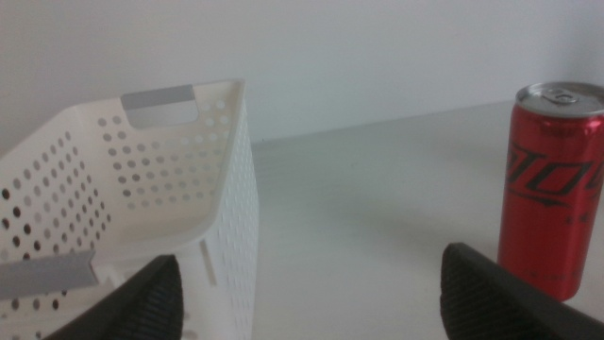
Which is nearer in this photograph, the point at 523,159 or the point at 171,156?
the point at 523,159

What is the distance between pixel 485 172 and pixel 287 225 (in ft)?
0.74

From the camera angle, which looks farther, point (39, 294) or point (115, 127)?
point (115, 127)

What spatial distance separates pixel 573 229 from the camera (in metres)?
0.25

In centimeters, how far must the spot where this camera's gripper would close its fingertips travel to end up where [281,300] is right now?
24.4

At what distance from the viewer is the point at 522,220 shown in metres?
0.26

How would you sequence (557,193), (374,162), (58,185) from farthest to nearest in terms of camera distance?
(374,162) → (58,185) → (557,193)

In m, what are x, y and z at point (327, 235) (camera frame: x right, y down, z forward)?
(0.021, 0.062, 0.417)

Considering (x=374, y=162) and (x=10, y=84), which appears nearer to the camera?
(x=374, y=162)

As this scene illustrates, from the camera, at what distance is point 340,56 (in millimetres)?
602

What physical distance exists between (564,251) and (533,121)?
88mm

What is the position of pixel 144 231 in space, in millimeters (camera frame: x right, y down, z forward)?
(-179, 67, 475)

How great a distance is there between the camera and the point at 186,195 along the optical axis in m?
0.49

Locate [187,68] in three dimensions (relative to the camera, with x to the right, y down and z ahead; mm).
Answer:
(-167, -145, 599)

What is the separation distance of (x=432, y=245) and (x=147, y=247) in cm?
26.2

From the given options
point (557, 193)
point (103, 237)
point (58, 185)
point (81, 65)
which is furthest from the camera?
point (81, 65)

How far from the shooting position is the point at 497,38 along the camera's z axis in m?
0.60

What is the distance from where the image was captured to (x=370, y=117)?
2.136 feet

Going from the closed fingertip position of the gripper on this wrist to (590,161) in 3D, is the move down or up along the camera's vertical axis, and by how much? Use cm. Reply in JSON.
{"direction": "up", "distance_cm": 3.4}

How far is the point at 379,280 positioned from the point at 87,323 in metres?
0.30

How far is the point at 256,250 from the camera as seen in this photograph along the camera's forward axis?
40.1 cm

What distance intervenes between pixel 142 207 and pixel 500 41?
0.52 metres

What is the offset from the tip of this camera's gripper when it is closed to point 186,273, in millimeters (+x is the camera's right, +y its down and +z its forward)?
(-62, 21, 90)

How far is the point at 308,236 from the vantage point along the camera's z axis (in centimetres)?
42.1

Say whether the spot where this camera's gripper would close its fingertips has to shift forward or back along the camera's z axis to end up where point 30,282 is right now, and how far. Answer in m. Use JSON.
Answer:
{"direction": "forward", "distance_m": 0.086}

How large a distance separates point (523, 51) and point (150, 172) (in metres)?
0.53

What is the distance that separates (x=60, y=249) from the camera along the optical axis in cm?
37.0
